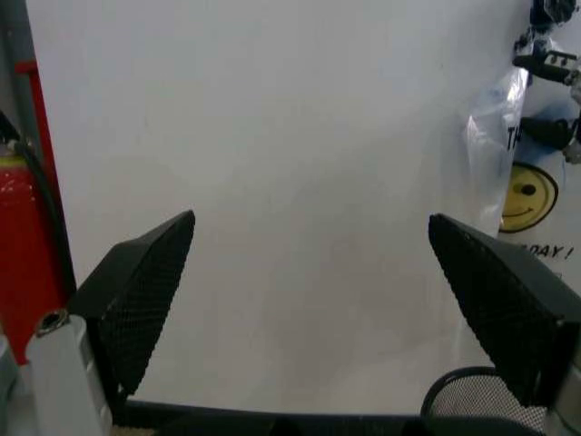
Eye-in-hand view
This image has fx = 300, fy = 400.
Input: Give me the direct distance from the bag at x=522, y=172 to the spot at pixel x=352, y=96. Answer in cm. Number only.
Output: 28.3
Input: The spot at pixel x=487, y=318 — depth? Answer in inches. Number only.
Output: 3.6
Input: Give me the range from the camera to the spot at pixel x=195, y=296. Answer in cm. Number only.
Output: 56.3
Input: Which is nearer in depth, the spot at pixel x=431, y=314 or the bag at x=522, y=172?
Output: bag at x=522, y=172
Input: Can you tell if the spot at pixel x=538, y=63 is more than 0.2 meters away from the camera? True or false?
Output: True.
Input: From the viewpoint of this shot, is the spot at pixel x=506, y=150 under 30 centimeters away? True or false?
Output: False.
